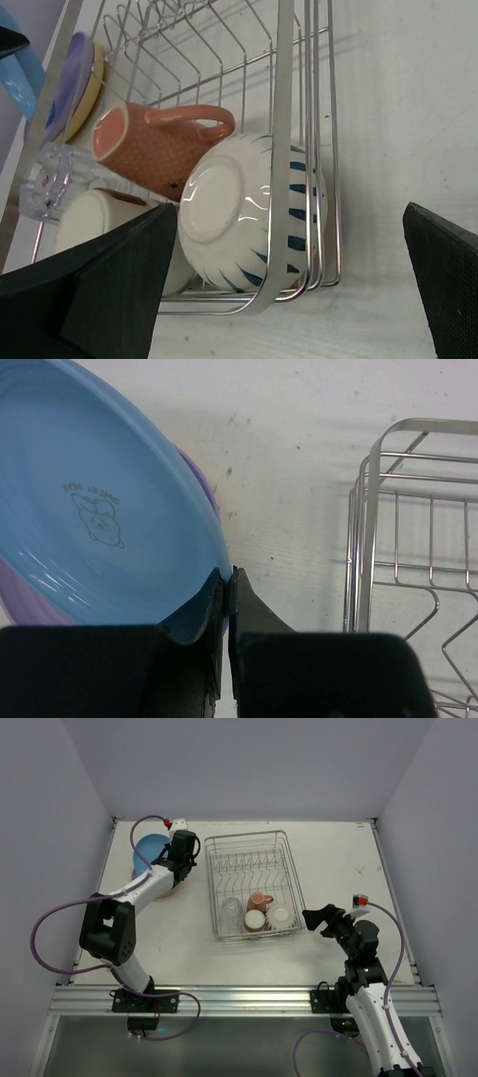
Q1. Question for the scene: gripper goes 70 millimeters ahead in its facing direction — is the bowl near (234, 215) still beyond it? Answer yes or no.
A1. no

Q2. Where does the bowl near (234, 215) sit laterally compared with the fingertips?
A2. About 32 millimeters to the left, I think.

